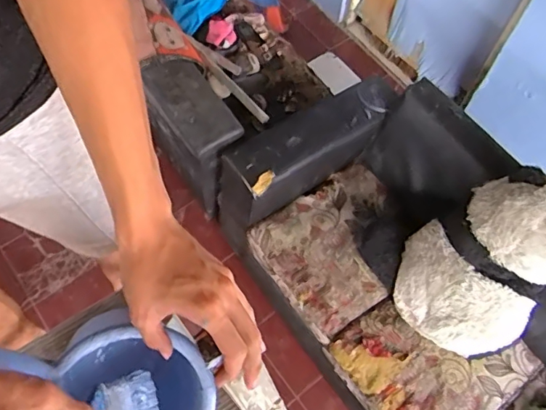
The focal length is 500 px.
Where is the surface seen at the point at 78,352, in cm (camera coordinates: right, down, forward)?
(-15.7, 11.9, 40.7)

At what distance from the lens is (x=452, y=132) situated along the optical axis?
1.651 meters

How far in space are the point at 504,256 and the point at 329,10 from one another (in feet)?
5.573

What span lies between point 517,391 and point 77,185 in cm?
162.3

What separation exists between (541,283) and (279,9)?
1.886m

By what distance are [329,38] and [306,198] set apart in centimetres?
122.4

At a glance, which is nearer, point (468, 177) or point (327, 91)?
point (468, 177)

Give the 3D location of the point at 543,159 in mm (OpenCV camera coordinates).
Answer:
(1142, -192, 2109)

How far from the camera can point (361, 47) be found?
266.6cm

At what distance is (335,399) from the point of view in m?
1.893

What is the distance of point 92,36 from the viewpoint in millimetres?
299

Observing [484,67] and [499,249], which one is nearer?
[499,249]

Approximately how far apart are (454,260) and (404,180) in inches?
14.57

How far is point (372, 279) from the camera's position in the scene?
1743mm

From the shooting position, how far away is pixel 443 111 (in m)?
1.687

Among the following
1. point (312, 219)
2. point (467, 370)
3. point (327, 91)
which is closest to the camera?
point (467, 370)

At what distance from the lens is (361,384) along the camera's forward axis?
1581 mm

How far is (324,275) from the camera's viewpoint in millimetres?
1693

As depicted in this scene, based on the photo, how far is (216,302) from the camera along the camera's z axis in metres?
0.376

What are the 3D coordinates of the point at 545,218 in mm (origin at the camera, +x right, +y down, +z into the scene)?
(766, 38, 1404)

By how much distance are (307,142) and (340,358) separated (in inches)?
29.67

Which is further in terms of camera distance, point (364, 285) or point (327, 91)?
point (327, 91)

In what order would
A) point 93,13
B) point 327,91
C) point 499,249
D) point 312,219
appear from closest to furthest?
point 93,13
point 499,249
point 312,219
point 327,91
